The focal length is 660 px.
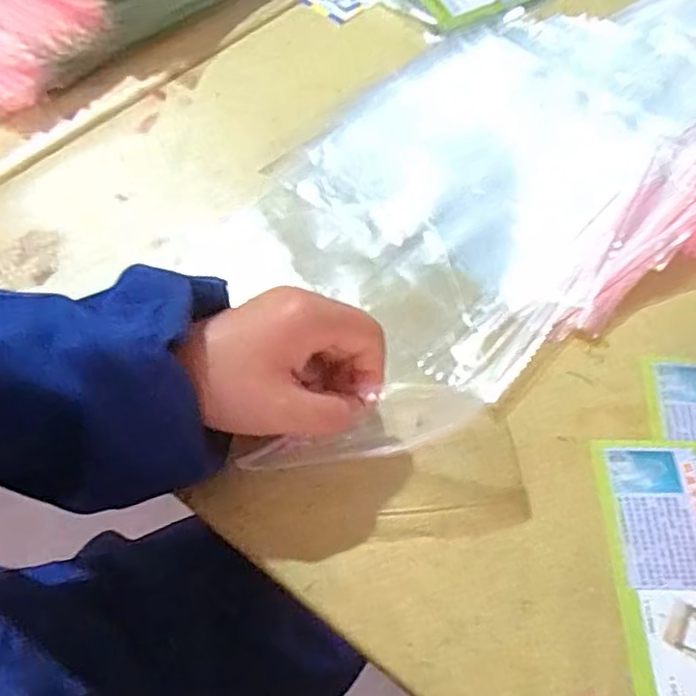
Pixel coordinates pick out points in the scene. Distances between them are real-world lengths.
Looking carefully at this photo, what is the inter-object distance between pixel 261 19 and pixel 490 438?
0.462 m

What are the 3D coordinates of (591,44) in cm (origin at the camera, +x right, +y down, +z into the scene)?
(21.7, -26.9, 59.3)

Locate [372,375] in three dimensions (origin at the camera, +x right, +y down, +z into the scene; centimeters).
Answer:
(1.4, 1.6, 36.7)

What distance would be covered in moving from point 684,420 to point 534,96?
0.292m

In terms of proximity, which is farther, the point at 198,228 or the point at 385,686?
the point at 385,686

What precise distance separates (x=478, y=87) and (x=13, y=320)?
408 mm

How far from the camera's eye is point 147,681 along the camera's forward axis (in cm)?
43.8

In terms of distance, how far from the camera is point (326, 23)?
2.079 feet

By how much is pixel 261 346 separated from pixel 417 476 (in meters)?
0.126

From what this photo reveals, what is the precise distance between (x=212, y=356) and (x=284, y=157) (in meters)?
0.254

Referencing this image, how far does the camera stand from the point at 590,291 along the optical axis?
0.445 m

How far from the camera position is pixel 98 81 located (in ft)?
1.885

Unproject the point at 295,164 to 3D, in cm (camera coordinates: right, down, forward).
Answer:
(-4.0, -14.2, 52.4)

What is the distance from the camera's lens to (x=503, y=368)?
16.58 inches

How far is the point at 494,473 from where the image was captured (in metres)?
0.388

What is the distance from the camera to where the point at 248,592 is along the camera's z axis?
0.531m

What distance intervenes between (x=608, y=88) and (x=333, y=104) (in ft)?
0.745

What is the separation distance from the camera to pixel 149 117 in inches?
21.90

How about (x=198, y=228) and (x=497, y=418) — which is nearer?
(x=497, y=418)

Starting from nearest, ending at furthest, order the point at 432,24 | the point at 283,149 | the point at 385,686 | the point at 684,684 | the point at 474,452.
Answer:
1. the point at 684,684
2. the point at 474,452
3. the point at 283,149
4. the point at 432,24
5. the point at 385,686

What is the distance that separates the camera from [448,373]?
42.3cm

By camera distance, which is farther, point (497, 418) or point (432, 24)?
point (432, 24)

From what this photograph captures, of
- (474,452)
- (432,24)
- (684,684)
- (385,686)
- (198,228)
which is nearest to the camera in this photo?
(684,684)
